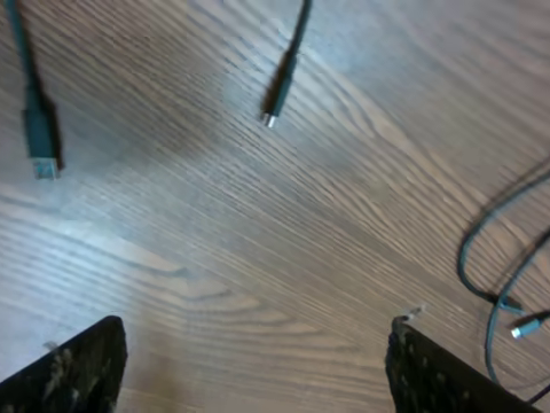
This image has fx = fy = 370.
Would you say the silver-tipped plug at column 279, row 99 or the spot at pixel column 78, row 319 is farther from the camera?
The spot at pixel column 78, row 319.
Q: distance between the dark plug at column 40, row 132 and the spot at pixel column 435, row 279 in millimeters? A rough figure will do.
About 307 mm.
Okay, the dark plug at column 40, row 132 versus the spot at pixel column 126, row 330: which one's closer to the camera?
The dark plug at column 40, row 132.
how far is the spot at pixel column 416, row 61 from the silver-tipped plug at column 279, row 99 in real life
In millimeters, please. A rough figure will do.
About 89 mm.
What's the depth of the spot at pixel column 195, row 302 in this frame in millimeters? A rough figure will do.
About 270 mm.
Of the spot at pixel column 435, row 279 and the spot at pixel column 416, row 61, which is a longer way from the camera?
The spot at pixel column 435, row 279.
